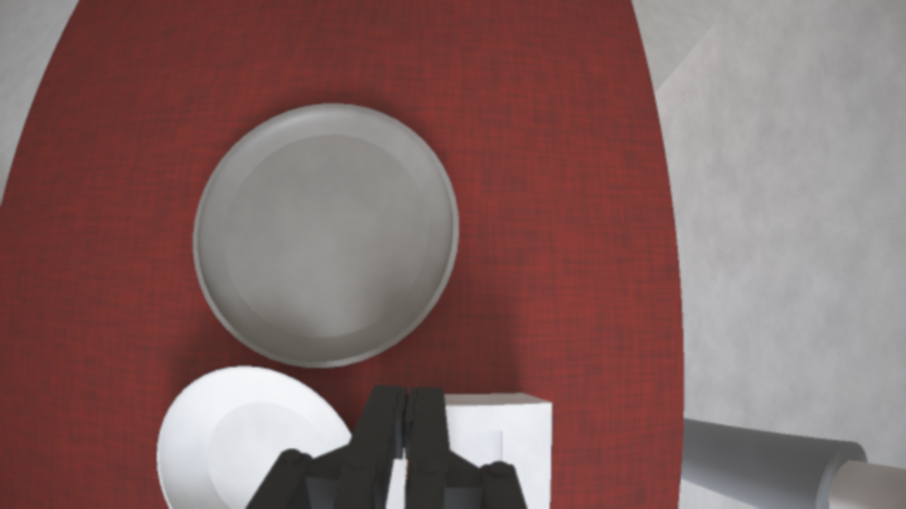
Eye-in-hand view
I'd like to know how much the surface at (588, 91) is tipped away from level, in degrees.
0 degrees
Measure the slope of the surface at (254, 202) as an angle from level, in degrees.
0 degrees
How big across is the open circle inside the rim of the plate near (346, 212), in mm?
178mm
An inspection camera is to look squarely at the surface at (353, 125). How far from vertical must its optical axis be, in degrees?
28 degrees
